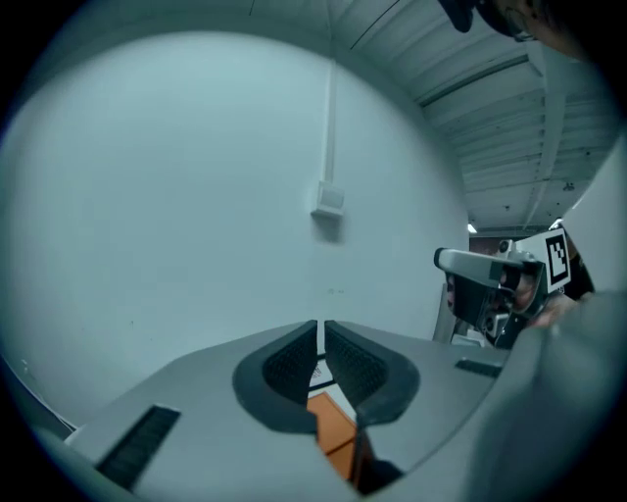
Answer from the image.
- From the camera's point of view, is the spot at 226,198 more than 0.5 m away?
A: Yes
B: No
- B
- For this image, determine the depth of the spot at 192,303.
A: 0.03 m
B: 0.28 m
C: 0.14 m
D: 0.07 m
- B
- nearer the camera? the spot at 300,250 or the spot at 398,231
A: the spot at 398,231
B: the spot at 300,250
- B
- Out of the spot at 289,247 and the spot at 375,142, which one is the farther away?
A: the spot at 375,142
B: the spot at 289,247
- A
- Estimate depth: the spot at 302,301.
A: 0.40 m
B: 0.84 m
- A
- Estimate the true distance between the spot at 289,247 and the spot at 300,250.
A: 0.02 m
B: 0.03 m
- B
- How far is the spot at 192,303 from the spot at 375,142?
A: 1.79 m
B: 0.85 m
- B
